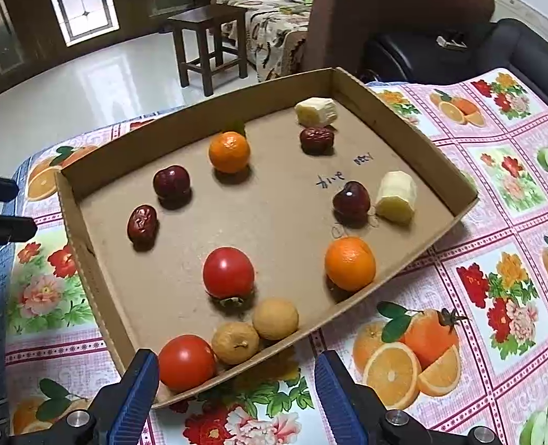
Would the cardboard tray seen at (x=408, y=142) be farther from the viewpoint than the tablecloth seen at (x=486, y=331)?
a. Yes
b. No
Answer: a.
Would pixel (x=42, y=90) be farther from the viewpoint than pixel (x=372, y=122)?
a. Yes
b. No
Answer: a.
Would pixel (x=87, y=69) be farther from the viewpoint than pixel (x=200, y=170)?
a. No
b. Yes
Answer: b.
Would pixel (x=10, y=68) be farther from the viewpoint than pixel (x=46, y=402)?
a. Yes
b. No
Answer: a.
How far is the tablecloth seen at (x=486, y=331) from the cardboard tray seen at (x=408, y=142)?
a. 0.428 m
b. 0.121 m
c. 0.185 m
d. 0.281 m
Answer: c.
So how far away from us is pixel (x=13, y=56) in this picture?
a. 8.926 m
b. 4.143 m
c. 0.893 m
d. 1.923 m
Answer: d.
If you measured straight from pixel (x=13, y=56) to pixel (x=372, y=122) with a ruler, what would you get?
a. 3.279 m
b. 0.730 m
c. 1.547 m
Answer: a.
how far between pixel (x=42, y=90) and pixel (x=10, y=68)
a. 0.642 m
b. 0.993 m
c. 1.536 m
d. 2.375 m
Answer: a.
